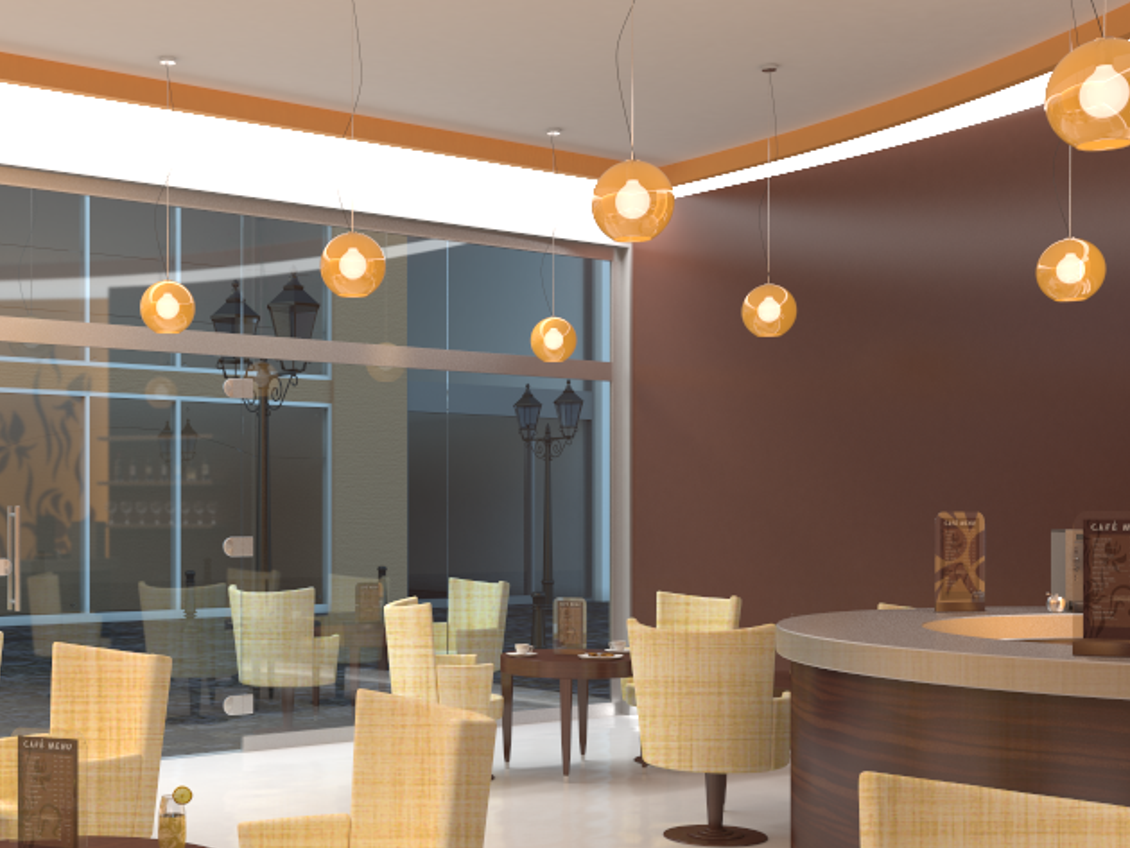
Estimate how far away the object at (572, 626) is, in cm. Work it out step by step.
Opposite edges: (569, 597), (570, 650)
Real size ≈ 31.3 cm
Size in the image = sqrt((570 - 569)^2 + (650 - 597)^2) = 53 px
Focal length ≈ 1590 px
Depth = focal length * real size / size in the image = 1590 * 31.3 / 53 = 939.0 cm
